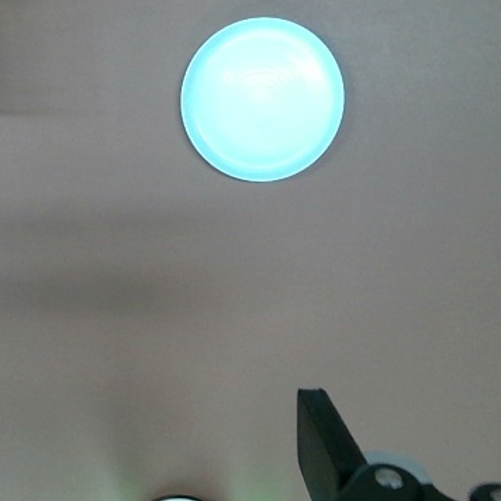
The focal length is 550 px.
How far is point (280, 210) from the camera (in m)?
0.656
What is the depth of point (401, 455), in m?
0.690
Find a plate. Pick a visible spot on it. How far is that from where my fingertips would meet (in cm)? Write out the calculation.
Where the fingertips would meet: at (136, 400), depth ≈ 16.4 cm
Plate: at (263, 99), depth ≈ 63.3 cm
Ahead = object depth - fingertip depth = 63.3 - 16.4 = 46.9 cm
Right of the fingertips ≈ 11.7 cm
Down from the fingertips ≈ -17.9 cm
Straight-line distance = √(ahead² + right² + down²) = √(46.9² + 11.7² + (-17.9)²) = 51.5 cm
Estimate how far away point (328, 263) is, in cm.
66.0
